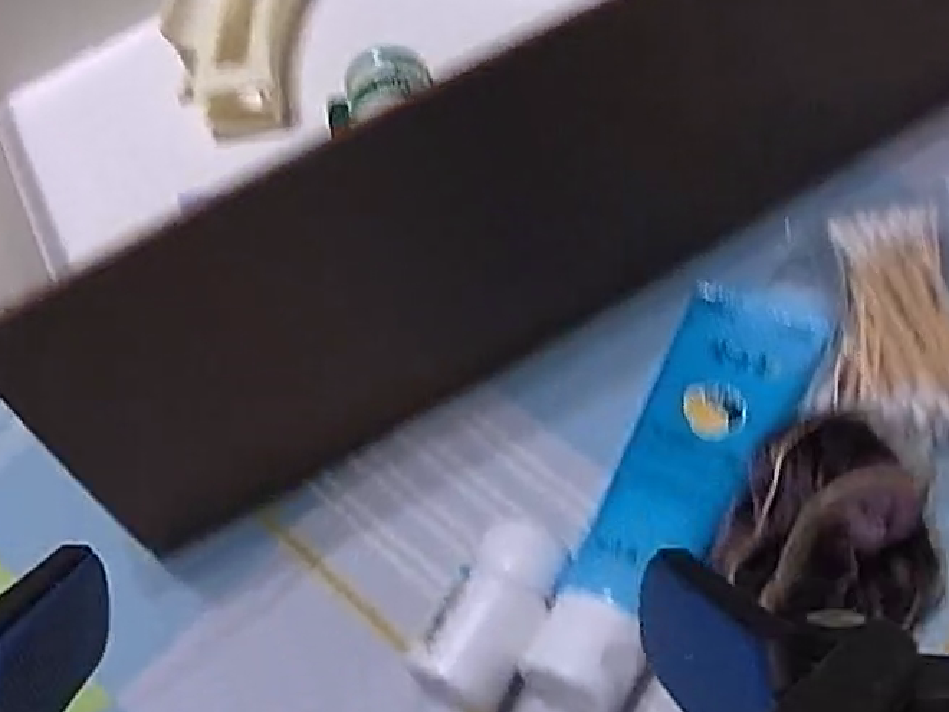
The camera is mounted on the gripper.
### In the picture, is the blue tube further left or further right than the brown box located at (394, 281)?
right

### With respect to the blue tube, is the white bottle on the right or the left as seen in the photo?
left

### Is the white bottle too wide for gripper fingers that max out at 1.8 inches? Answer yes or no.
no

